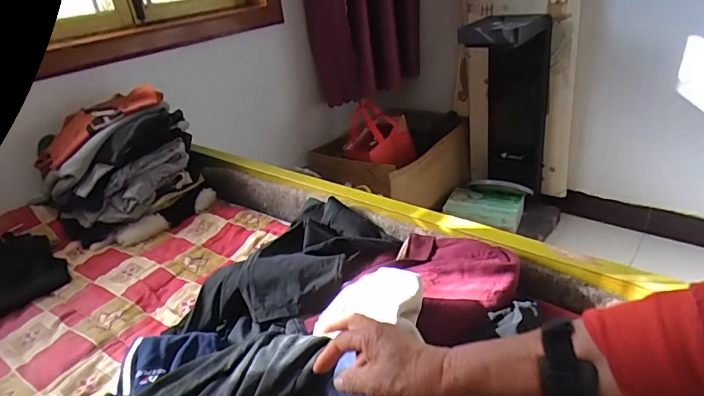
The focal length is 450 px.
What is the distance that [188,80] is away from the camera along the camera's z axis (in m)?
1.53

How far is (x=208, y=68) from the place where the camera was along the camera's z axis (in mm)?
1491

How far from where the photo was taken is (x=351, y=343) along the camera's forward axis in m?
0.42

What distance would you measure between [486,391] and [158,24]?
4.678ft

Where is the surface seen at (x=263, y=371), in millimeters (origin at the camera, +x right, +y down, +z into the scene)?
(-102, 201, 521)

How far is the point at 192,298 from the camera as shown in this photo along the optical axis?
866mm

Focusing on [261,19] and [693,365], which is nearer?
[693,365]

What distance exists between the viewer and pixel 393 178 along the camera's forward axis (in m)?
1.69

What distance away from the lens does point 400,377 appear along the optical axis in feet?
1.23

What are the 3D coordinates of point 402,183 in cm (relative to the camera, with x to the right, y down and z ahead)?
(19.3, -5.5, 174.3)

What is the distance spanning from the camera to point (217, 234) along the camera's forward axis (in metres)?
1.06

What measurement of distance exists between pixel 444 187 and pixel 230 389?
1478 mm

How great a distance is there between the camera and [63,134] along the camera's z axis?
43.99 inches

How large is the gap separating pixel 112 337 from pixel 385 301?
0.51 metres

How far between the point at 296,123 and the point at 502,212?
0.89 meters

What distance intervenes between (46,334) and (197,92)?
0.96 meters

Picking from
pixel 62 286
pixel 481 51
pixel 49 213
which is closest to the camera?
pixel 62 286

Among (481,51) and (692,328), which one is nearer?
(692,328)

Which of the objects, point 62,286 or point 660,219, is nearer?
point 62,286

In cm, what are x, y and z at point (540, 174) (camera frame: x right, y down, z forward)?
(81.8, -10.2, 196.1)

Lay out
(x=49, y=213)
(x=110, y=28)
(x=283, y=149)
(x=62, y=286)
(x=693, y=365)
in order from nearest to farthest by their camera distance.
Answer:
1. (x=693, y=365)
2. (x=62, y=286)
3. (x=49, y=213)
4. (x=110, y=28)
5. (x=283, y=149)

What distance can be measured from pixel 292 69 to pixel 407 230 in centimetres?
95.2

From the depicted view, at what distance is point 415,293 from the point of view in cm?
60.5
